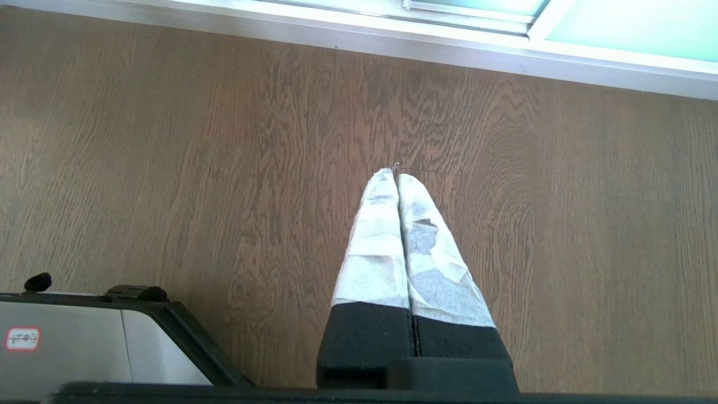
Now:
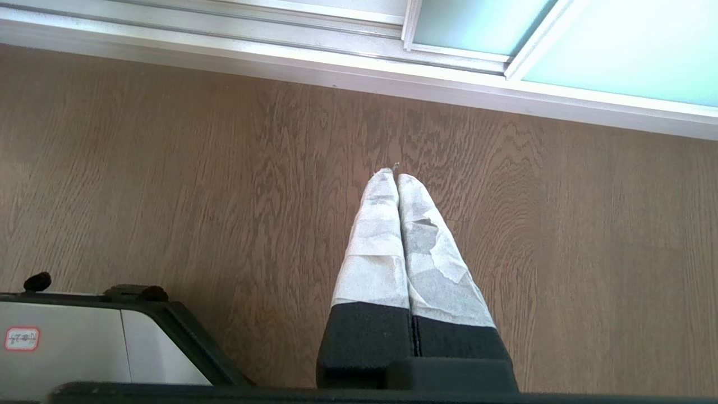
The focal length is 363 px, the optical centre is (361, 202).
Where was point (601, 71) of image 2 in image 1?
[593, 23]
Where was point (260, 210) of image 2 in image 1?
[265, 164]
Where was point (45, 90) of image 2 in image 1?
[54, 51]
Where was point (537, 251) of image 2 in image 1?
[534, 204]
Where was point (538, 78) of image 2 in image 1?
[533, 33]
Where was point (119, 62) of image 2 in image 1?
[127, 24]
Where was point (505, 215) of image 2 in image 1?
[503, 170]
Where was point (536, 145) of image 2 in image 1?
[532, 103]
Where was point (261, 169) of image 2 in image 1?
[266, 126]
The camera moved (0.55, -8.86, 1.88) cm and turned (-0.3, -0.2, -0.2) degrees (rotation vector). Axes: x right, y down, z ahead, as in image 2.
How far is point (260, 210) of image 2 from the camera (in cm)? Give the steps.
Same point in image 1: (265, 164)
Lens distortion: small
Without the rotation = (265, 164) rotated by (0.3, 0.2, 0.2) degrees = (266, 162)
Shift in y = 162 - 210 = -48 px
Pixels from centre = 162 - 202 = -40 px
Depth = (focal length · move down - pixels from centre · move ahead) / shift = (363 · (-8.86) - (-40) · 1.88) / (-48) = (-3216.18 - (-75.2)) / (-48) = -3140.98 / (-48) = 65.4 cm
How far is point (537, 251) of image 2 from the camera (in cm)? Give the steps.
Same point in image 1: (534, 204)
Lens distortion: small
Without the rotation = (534, 204) rotated by (0.3, 0.2, 0.2) degrees = (536, 203)
Shift in y = 203 - 251 = -48 px
Pixels from centre = 203 - 202 = 1 px
Depth = (focal length · move down - pixels from centre · move ahead) / shift = (363 · (-8.86) - 1 · 1.88) / (-48) = (-3216.18 - 1.88) / (-48) = -3218.06 / (-48) = 67.0 cm
